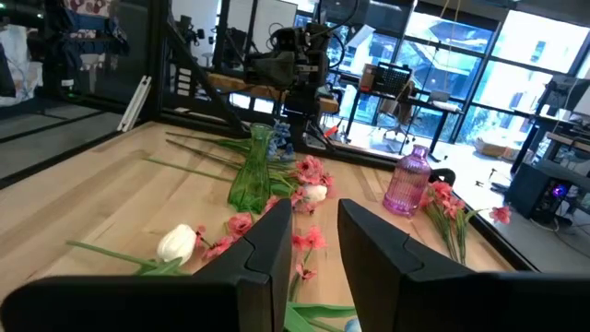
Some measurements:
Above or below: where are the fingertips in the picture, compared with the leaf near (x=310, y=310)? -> Above.
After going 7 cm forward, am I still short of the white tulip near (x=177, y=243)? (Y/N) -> Y.
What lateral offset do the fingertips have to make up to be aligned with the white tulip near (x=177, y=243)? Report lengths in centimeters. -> 13.5 cm to the left.
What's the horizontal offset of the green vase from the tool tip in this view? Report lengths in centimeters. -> 9.2 cm to the left.
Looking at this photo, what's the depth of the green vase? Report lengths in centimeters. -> 50.4 cm.
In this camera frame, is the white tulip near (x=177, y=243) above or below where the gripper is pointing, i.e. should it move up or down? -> Down.
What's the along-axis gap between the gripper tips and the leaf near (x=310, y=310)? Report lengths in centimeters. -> 13.8 cm.
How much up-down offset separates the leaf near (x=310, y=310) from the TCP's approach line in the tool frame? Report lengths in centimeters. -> 18.6 cm down.
